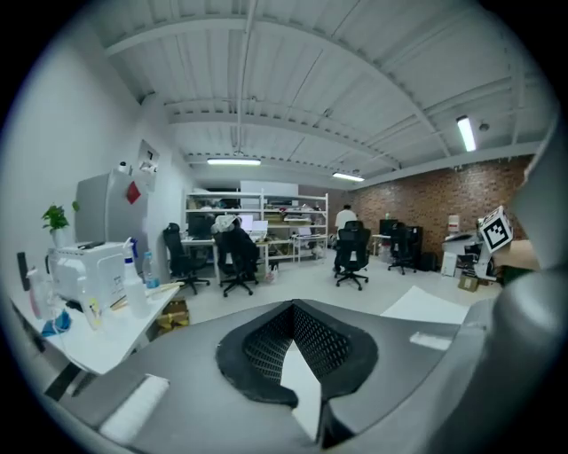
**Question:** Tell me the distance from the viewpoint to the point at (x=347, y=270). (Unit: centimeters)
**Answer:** 206.7 centimeters.

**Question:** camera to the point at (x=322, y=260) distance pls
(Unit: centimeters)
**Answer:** 373.7 centimeters.

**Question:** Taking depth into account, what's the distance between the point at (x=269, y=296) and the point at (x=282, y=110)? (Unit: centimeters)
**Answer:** 290.7 centimeters.

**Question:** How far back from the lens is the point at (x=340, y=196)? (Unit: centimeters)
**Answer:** 558.6 centimeters.

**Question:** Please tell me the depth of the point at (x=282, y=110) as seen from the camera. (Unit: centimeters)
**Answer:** 167.7 centimeters.

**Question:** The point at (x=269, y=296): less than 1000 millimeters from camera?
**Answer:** No.

